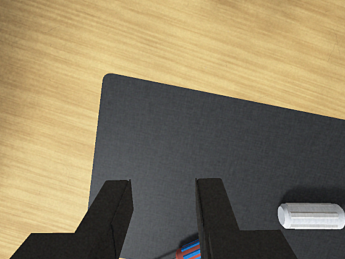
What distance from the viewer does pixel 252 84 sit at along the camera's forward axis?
242mm

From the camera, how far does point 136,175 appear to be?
27.3 centimetres

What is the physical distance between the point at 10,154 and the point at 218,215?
273mm

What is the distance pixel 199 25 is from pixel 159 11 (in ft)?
0.135

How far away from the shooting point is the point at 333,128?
250 mm

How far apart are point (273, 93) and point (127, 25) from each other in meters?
0.160

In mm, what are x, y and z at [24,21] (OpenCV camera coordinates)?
(-145, -106, 237)

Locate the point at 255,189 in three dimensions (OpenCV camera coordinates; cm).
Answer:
(9.5, 6.8, 27.1)

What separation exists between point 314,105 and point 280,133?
4.3 cm

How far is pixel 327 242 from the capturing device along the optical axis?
285 millimetres

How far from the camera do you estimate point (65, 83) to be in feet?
0.822

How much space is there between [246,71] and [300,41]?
0.057 metres

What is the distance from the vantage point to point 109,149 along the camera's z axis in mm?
267

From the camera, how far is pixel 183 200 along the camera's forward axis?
27.9 cm

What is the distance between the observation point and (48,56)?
0.244 m

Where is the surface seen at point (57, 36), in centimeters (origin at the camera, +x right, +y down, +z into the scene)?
(-11.4, -9.3, 23.9)

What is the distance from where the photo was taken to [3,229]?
0.988 ft
